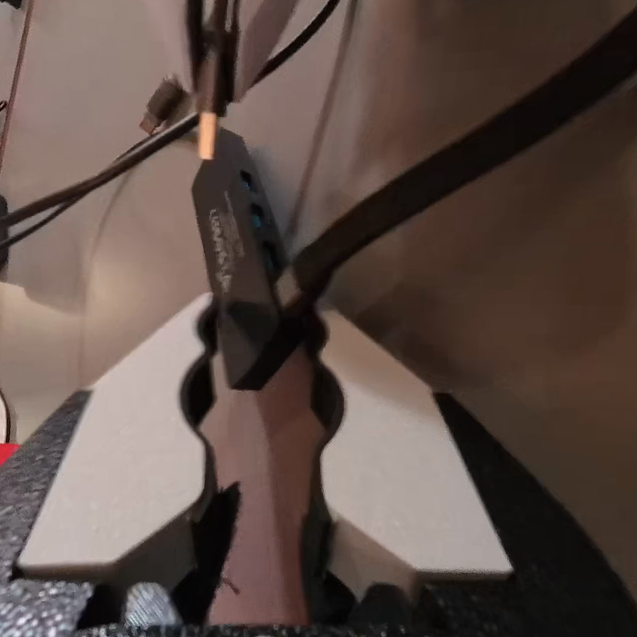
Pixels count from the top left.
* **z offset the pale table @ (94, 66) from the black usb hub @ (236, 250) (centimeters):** 16.2
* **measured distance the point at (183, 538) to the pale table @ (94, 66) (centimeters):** 35.1
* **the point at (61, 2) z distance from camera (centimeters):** 37.4
